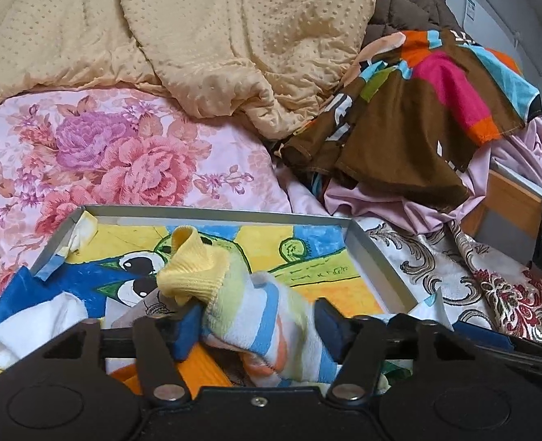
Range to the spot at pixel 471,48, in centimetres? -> about 39 centimetres
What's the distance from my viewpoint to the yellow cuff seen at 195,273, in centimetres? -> about 14 centimetres
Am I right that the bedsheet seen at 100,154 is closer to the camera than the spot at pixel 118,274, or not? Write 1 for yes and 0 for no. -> 0
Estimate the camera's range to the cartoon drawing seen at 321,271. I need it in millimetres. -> about 342 millimetres
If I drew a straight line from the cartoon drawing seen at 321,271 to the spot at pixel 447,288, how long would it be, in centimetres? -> about 15 centimetres
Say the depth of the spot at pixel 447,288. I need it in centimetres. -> about 29 centimetres
